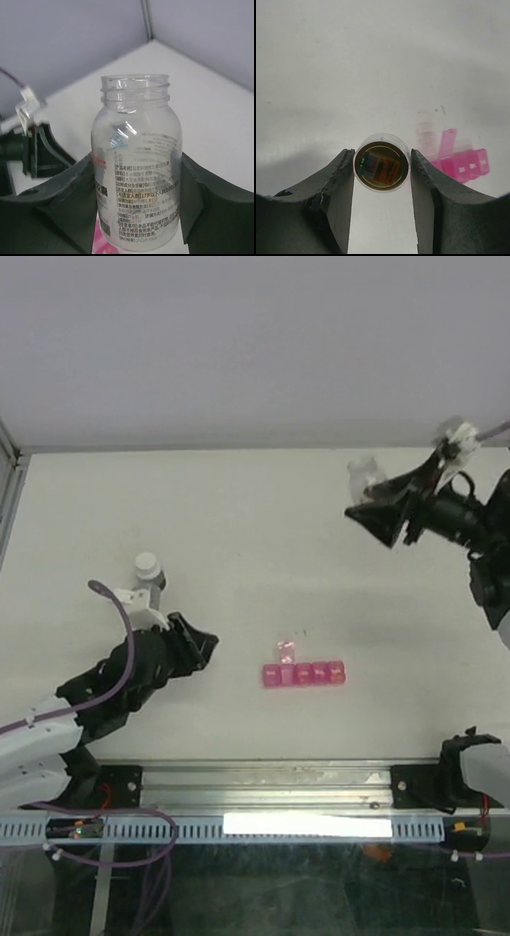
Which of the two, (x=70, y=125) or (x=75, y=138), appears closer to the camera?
(x=75, y=138)

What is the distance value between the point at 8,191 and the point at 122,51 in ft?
2.33

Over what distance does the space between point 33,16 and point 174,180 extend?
79.6 centimetres

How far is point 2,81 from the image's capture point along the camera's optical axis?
77.6cm

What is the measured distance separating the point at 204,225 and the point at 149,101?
0.183 feet

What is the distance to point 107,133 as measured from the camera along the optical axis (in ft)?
0.32

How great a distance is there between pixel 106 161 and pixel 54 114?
705mm

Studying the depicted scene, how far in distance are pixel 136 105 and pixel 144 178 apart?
35mm

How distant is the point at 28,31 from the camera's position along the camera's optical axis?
728 millimetres

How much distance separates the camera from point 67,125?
701 millimetres

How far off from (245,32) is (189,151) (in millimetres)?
355

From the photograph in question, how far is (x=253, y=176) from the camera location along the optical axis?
434 millimetres

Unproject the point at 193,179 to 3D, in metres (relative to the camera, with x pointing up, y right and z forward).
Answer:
(-0.024, 0.030, 0.092)

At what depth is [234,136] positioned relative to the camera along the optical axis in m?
0.51

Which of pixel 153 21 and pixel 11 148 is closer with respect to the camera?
pixel 11 148

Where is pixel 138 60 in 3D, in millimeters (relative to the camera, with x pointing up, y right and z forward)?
(270, 50, 843)

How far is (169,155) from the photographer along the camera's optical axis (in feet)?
0.33

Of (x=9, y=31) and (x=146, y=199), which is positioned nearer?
(x=146, y=199)

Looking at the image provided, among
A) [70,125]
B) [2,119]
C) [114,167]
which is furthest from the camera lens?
[2,119]

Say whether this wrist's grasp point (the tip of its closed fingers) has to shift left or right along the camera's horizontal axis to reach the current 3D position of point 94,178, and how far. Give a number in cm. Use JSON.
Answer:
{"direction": "left", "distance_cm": 2.7}

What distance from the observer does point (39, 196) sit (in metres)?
0.07

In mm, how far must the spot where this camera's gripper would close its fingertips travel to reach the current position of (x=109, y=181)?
51

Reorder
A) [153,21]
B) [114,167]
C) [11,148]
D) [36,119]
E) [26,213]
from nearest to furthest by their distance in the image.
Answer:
[26,213] → [114,167] → [11,148] → [36,119] → [153,21]

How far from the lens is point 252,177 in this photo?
17.05 inches

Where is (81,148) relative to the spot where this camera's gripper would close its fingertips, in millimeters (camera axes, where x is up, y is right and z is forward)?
(-46, -141, 468)

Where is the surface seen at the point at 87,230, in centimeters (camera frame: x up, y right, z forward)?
(-5.2, -2.0, 10.4)

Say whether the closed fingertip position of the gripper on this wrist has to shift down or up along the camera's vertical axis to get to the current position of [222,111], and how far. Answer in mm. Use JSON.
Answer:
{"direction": "up", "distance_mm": 63}
